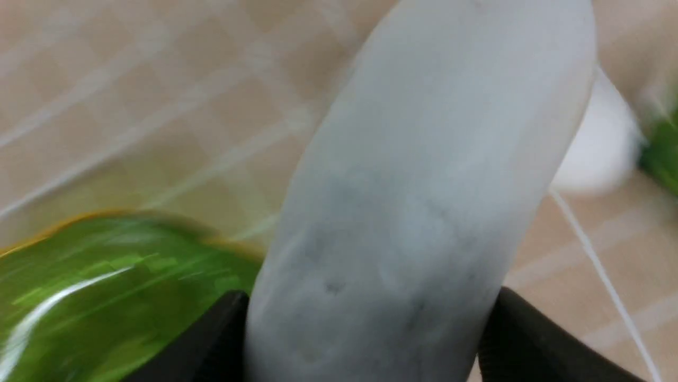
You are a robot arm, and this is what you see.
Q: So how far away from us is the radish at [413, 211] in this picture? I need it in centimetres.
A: 8.3 cm or so.
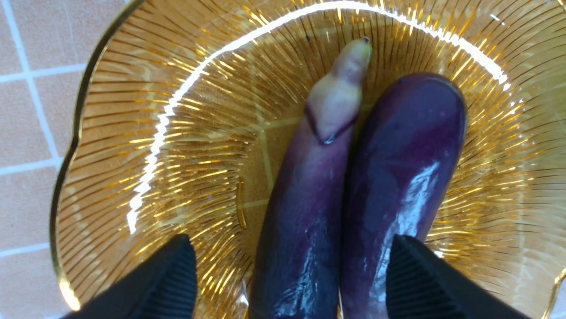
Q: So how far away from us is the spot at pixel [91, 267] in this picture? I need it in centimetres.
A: 16.5 cm or so.
